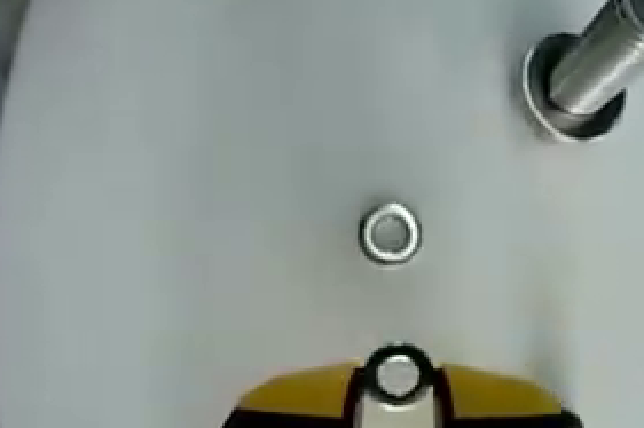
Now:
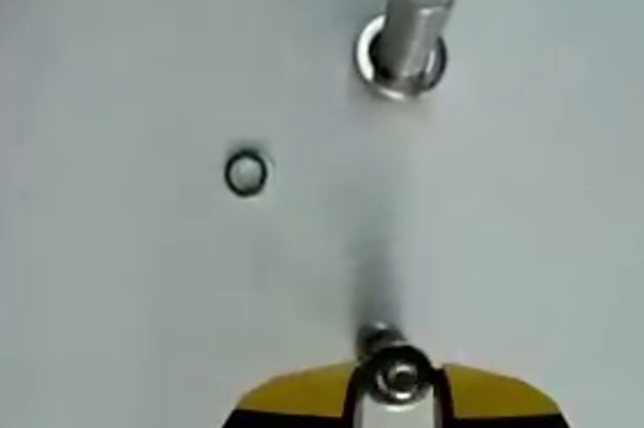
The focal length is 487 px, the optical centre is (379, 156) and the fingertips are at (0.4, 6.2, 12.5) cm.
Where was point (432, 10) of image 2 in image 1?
out of view
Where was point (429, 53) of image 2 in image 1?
[620, 87]
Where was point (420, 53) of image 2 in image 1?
[612, 87]
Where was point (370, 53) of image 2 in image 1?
[538, 86]
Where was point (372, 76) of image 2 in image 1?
[541, 113]
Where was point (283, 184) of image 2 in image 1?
[440, 243]
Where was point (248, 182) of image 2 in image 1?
[395, 241]
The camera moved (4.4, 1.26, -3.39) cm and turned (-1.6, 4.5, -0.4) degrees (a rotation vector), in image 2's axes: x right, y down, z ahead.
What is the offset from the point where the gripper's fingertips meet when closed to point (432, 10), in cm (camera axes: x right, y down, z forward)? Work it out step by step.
Match in image 1: out of view, so can't triangulate
Depth by eye ≈ 13.6 cm
Right of the camera = (x − centre x) × depth ÷ focal length = (432 − 379) × 13.6 ÷ 487 = 1.5 cm
Down from the camera = (y − centre y) × depth ÷ focal length = (10 − 156) × 13.6 ÷ 487 = -4.1 cm
From the fingertips = (right, down, depth) − fingertips = (1.5, -4.1, 13.6) − (0.4, 6.2, 12.5) = (1.1, -10.3, 1.1) cm
Between the fingers? no
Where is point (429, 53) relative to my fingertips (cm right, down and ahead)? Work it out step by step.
Match in image 1: (620, 87)
Lens distortion: too large to triangulate
Depth by eye ≈ 16.8 cm
Right of the camera = (x − centre x) × depth ÷ focal length = (429 − 379) × 16.8 ÷ 487 = 1.7 cm
Down from the camera = (y − centre y) × depth ÷ focal length = (53 − 156) × 16.8 ÷ 487 = -3.6 cm
From the fingertips = (right, down, depth) − fingertips = (1.7, -3.6, 16.8) − (0.4, 6.2, 12.5) = (1.3, -9.8, 4.3) cm
Between the fingers? no
